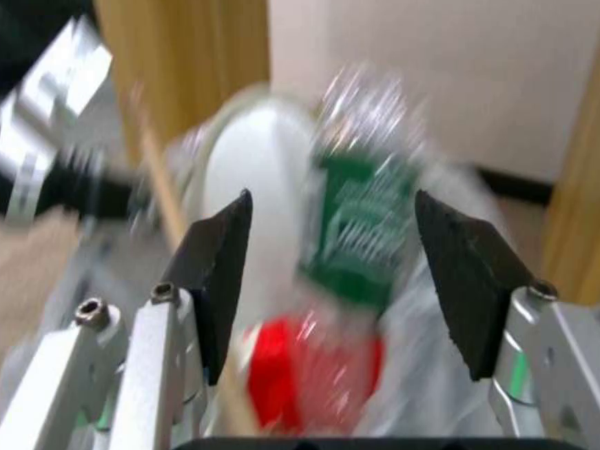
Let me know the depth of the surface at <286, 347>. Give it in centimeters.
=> It's about 16.0 centimeters away.
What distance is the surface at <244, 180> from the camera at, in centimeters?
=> Maybe 19.6 centimeters.
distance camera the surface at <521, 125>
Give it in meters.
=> I'd estimate 0.805 meters.
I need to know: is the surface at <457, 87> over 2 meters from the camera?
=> no
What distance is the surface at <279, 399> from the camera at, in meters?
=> The surface at <279, 399> sits about 0.159 meters away.
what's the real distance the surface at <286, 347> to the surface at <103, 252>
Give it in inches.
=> Looks like 4.6 inches.
